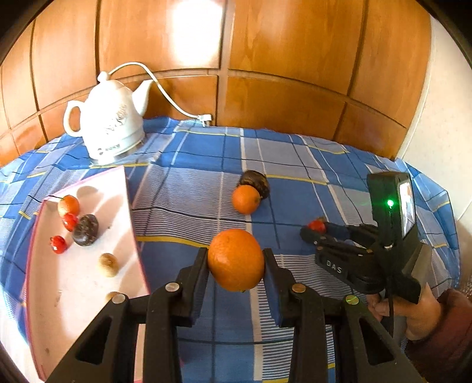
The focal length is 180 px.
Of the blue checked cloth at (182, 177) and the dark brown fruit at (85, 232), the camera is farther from the blue checked cloth.
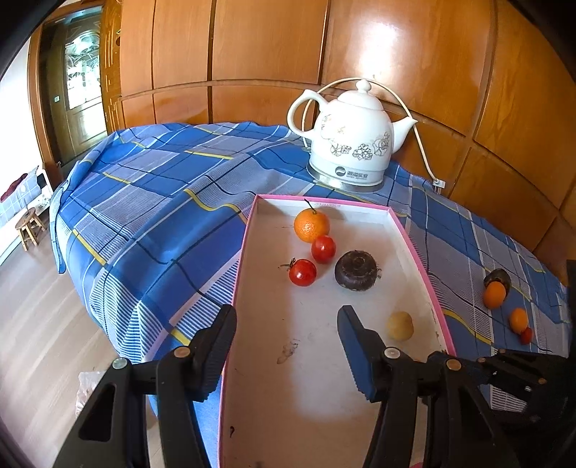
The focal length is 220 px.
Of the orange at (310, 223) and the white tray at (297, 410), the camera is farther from the orange.
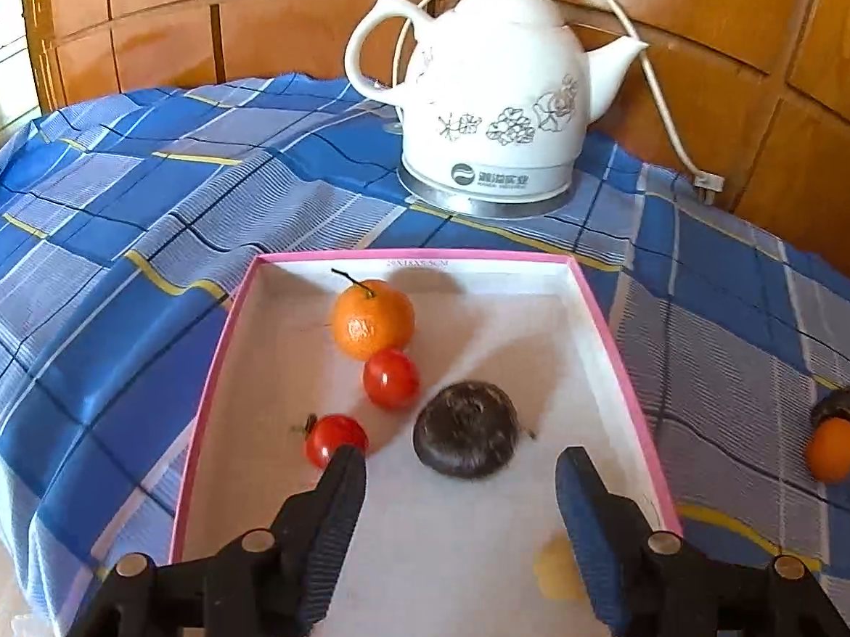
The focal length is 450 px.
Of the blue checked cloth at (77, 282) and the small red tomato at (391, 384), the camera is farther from the blue checked cloth.
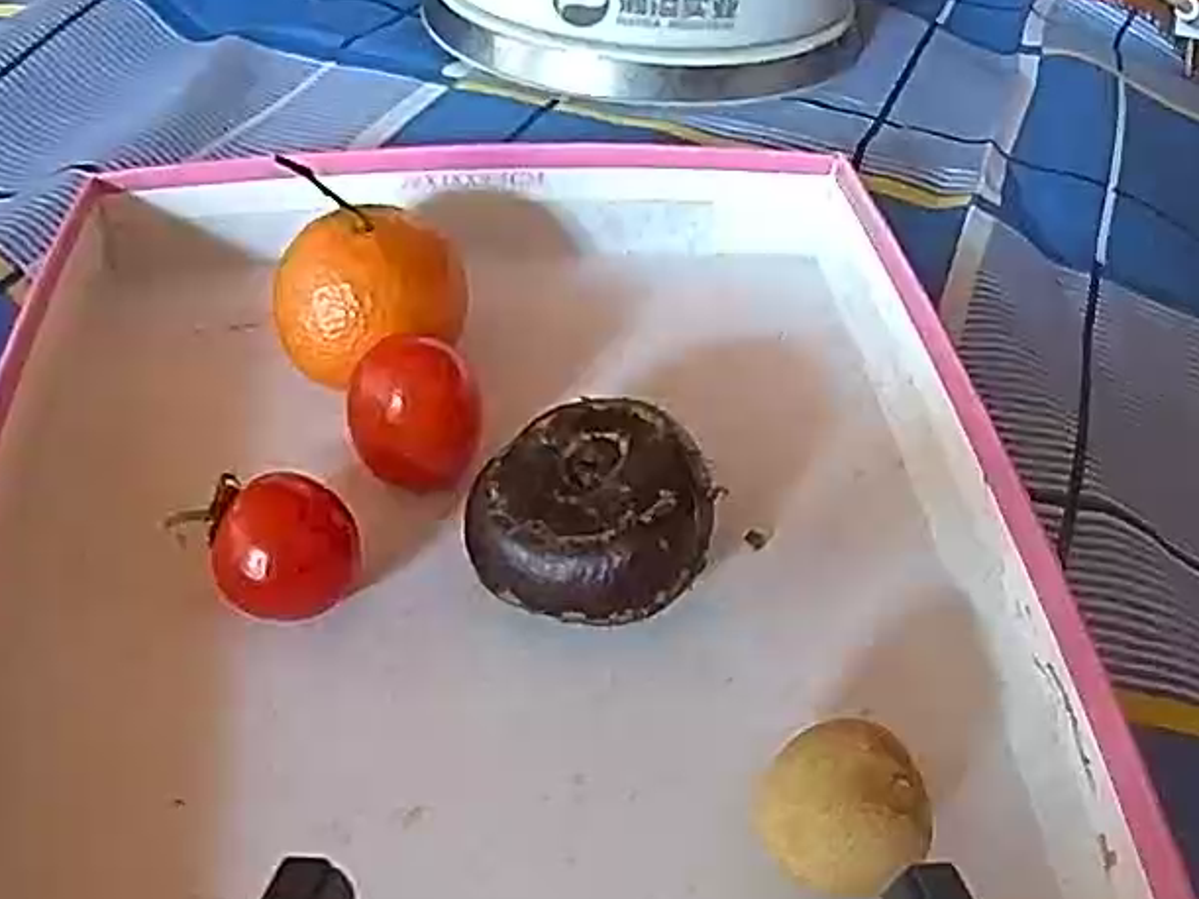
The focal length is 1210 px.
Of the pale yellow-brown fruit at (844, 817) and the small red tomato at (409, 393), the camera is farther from the small red tomato.
